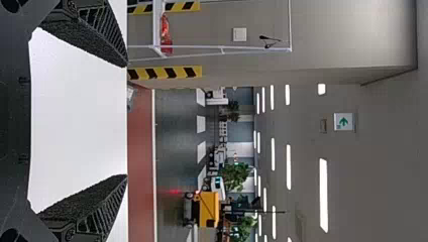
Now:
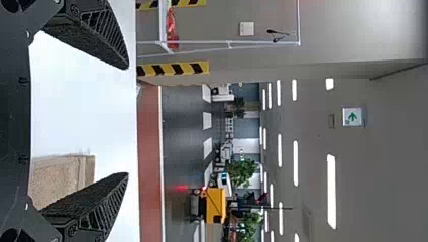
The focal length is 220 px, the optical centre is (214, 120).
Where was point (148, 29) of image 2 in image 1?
[142, 33]
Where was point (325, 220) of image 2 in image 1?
[318, 224]
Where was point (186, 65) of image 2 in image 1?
[179, 69]
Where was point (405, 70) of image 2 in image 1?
[392, 76]
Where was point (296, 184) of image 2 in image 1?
[289, 187]
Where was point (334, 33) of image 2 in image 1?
[325, 40]
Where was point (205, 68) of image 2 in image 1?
[198, 72]
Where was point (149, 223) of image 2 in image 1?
[141, 227]
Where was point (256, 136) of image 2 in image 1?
[250, 140]
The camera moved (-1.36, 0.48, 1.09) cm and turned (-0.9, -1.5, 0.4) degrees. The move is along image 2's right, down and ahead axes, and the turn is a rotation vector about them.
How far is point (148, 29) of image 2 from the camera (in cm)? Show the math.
In image 1: (142, 33)
Lens distortion: small
Corrected for the turn = (142, 33) rotated by (0.9, 1.5, -0.4) degrees = (147, 30)
Shift in x = 147 - 148 = -1 px, too small to triangulate
Estimated depth: about 210.2 cm
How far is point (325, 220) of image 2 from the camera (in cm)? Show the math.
In image 1: (318, 224)
Lens distortion: small
Corrected for the turn = (318, 224) rotated by (0.9, 1.5, -0.4) degrees = (325, 220)
Shift in x = 325 - 325 = 0 px, too small to triangulate
Estimated depth: about 408.7 cm
